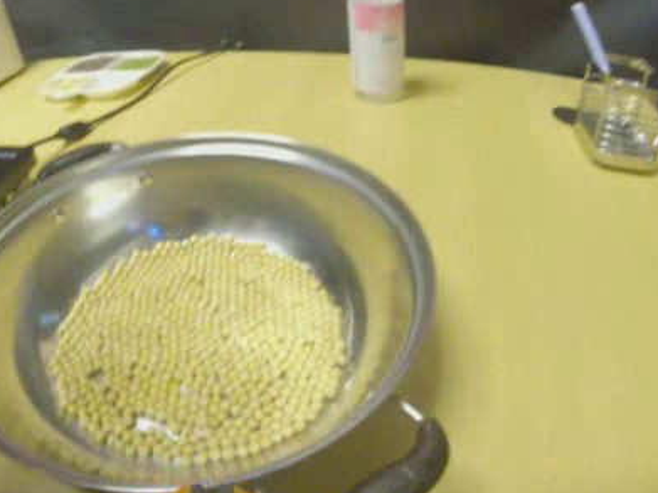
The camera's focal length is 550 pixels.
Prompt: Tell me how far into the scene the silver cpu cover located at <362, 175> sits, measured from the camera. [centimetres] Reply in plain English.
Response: I can't find the silver cpu cover in this picture.

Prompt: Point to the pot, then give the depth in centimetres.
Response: <187, 315>, 32.8cm

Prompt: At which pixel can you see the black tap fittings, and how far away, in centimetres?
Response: I don't see any black tap fittings in this image.

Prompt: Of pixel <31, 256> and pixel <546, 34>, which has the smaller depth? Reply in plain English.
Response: Pixel <31, 256> is closer to the camera.

